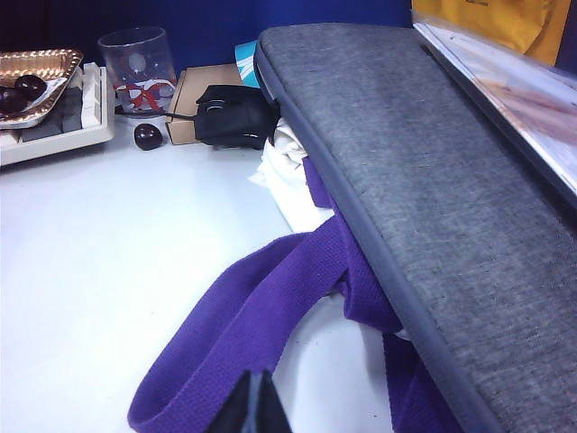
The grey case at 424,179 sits 162 millimeters from the gripper's fingertips.
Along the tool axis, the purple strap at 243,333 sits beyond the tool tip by 82 millimeters.
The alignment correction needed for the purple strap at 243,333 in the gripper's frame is 18 millimeters left and 76 millimeters down.
